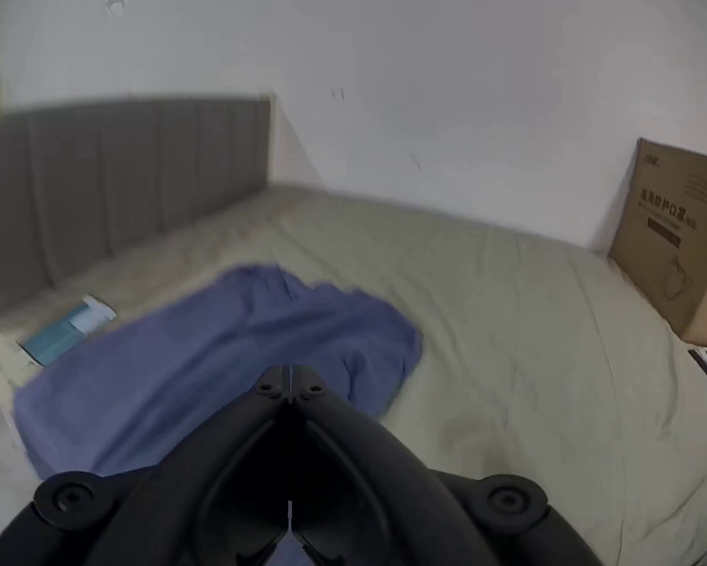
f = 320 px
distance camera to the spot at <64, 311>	36.8 cm.
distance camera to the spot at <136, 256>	56.4 cm.
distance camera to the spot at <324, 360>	41.5 cm.
